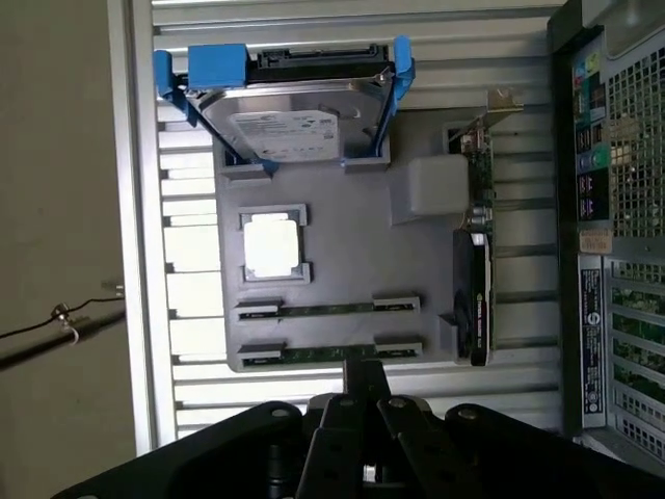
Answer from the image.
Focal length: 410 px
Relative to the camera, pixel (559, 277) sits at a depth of 0.33 metres.
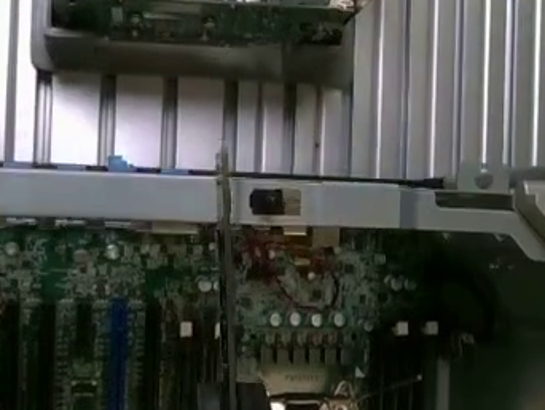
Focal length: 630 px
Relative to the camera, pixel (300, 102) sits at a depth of 0.42 metres.
